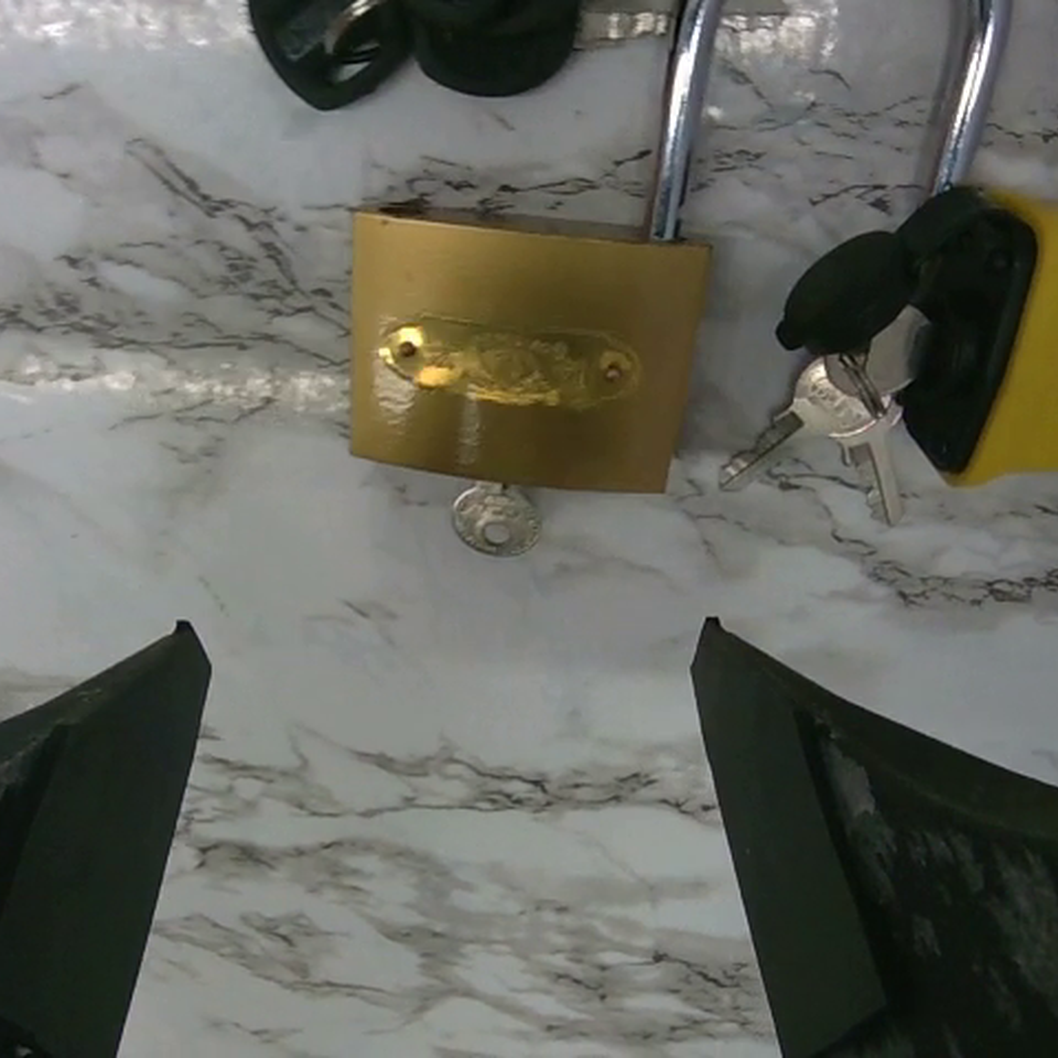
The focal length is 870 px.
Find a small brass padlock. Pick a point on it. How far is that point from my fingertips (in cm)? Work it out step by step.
Where the fingertips would meet: pixel (446, 648), depth ≈ 14.9 cm
Small brass padlock: pixel (523, 347), depth ≈ 16.3 cm
Ahead = object depth − fingertip depth = 16.3 − 14.9 = 1.4 cm
Right of the fingertips ≈ 1.4 cm
Down from the fingertips ≈ -5.5 cm
Total distance = √(ahead² + right² + down²) = √(1.4² + 1.4² + (-5.5)²) = 5.8 cm
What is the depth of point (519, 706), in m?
0.228
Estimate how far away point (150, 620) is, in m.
0.229
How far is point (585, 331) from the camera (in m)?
0.161
